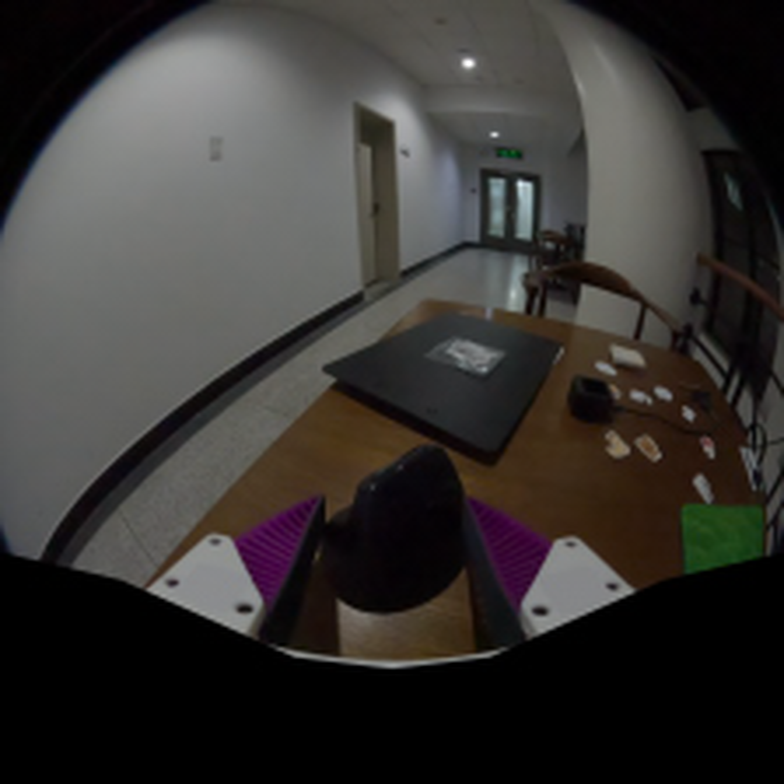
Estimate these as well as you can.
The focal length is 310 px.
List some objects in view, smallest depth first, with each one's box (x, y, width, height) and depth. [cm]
1. black square device: [567, 374, 49, 50]; 28.6 cm
2. black flat board: [322, 315, 238, 140]; 36.0 cm
3. white box: [609, 343, 35, 25]; 38.7 cm
4. clear plastic packet: [427, 336, 77, 42]; 39.0 cm
5. wooden chair: [522, 262, 160, 88]; 82.1 cm
6. wooden chair: [532, 231, 38, 39]; 371.1 cm
7. glass double door: [480, 172, 59, 80]; 521.8 cm

